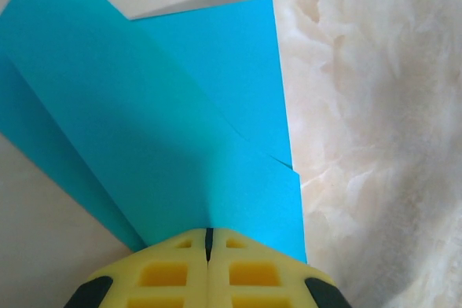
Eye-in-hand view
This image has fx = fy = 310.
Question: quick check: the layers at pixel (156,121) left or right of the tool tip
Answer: Left, I think.

